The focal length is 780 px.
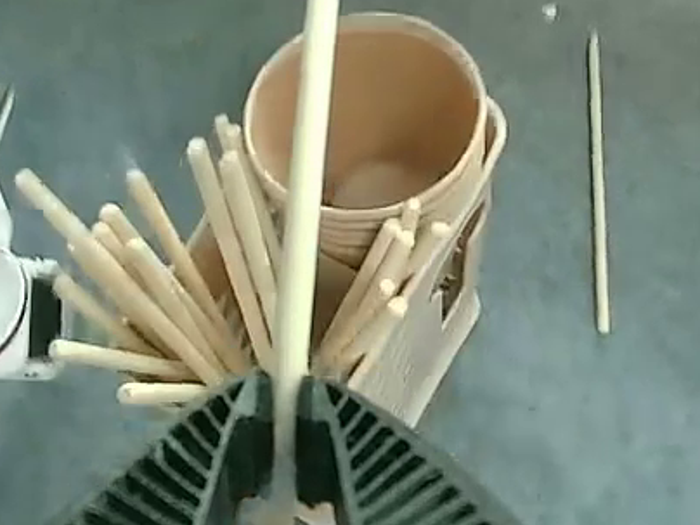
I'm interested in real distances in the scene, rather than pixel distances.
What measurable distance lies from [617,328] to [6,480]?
32.2cm

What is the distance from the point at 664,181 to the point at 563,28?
4.94 inches

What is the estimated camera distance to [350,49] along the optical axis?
26.4 cm

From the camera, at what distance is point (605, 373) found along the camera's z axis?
1.255 feet

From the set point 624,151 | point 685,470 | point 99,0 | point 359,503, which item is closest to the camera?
point 359,503

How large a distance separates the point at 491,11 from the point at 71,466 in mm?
373

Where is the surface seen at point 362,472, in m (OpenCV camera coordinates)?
(0.002, 0.027, 0.101)

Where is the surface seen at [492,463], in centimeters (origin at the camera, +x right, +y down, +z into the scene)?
(6.7, 9.4, 37.0)

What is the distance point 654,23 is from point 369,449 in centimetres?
45.2

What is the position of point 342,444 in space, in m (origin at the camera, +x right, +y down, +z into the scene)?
(-0.001, 0.025, 0.107)

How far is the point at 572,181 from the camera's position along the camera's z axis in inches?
17.30

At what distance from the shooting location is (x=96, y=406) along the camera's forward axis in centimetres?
42.0

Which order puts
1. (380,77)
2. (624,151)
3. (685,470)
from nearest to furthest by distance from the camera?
(380,77) → (685,470) → (624,151)

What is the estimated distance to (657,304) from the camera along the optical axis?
396 mm

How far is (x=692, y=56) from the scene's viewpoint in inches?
18.33

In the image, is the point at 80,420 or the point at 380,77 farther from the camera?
the point at 80,420

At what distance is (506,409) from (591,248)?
0.101 metres

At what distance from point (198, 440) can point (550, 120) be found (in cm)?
39.5

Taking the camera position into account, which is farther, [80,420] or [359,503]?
[80,420]

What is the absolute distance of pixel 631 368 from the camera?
0.381m

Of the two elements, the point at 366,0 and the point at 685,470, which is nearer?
the point at 685,470

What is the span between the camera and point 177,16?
534 mm

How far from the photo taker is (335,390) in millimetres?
120
